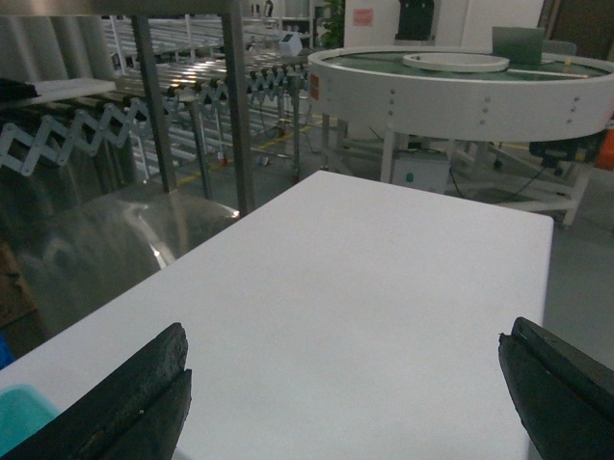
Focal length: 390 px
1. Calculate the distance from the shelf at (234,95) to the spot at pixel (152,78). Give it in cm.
About 37.9 cm.
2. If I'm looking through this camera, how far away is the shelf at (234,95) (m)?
Approximately 1.104 m.
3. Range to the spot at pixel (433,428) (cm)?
Roughly 34.5 cm from the viewpoint.
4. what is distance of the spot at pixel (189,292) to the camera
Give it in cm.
It's about 52.7 cm away.
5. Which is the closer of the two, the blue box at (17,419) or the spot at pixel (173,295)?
I'd say the blue box at (17,419).
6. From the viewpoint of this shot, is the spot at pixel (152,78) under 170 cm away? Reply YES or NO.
YES.
